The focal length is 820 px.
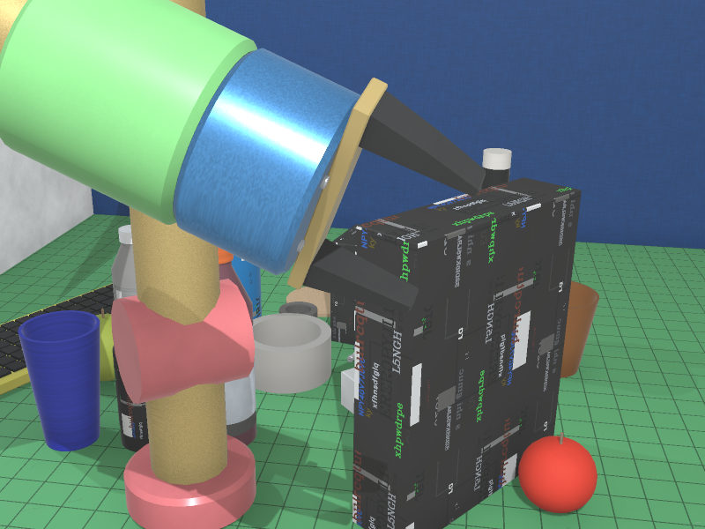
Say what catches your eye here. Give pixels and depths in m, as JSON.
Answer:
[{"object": "box", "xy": [460, 350], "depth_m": 0.600}, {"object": "cup", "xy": [64, 376], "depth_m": 0.711}]

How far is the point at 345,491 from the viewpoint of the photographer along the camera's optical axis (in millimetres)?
693

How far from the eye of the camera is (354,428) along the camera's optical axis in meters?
0.625

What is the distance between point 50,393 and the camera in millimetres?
717

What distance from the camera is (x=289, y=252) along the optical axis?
0.929 feet

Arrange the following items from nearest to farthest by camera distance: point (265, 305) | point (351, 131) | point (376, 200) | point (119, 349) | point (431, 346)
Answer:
point (351, 131)
point (431, 346)
point (119, 349)
point (265, 305)
point (376, 200)

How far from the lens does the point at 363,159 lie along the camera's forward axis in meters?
1.328

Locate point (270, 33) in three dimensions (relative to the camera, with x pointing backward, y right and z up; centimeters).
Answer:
(-128.1, -12.9, 36.1)

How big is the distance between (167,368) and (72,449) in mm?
219

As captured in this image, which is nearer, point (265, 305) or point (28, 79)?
point (28, 79)

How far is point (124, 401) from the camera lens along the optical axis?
729mm

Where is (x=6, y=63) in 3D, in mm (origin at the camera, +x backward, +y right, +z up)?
(-269, -114, 66)

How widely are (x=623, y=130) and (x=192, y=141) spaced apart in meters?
1.101

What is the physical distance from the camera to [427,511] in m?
0.625

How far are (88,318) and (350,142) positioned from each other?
0.545m

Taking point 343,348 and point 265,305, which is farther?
point 265,305

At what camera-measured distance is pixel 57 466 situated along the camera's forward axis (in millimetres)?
721

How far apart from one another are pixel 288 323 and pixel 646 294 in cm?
51.4
